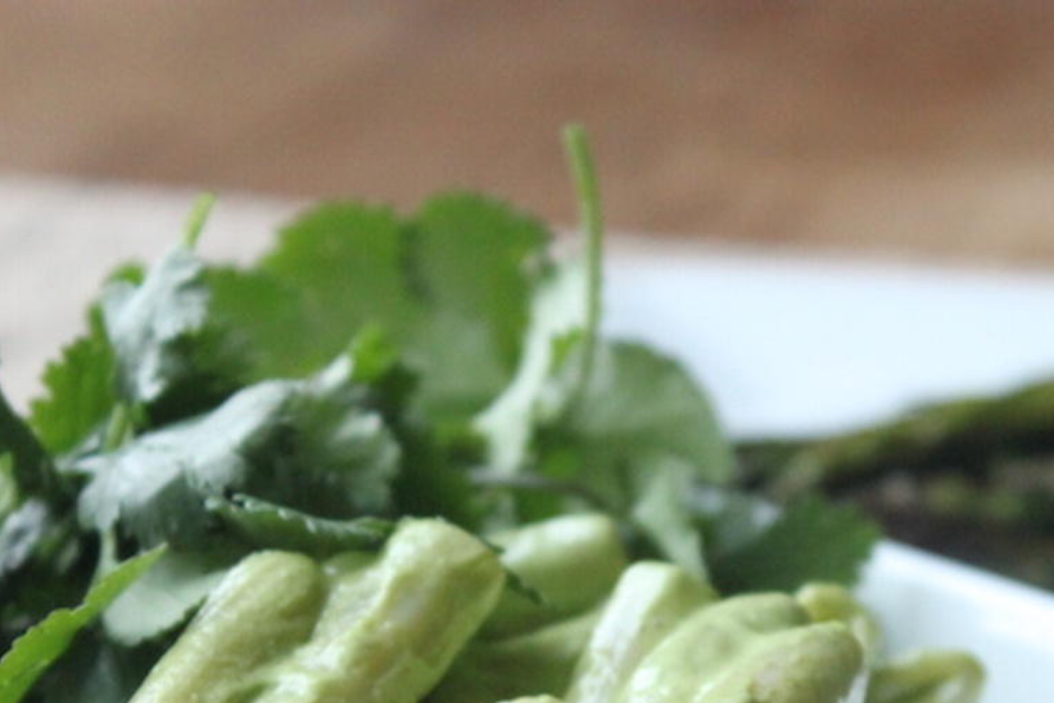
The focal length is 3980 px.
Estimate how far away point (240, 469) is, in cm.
40.1
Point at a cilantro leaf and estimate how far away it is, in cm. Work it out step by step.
Pixel: (248, 461)
Endpoints: (79, 498), (390, 431)
Apparent size = √((390 − 79)² + (498 − 431)²) = 318 px
True size ≈ 3.2 cm
Depth = focal length × true size / apparent size = 3980 × 3.2 / 318 = 40.1 cm
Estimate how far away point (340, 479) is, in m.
0.414
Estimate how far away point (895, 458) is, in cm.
67.8
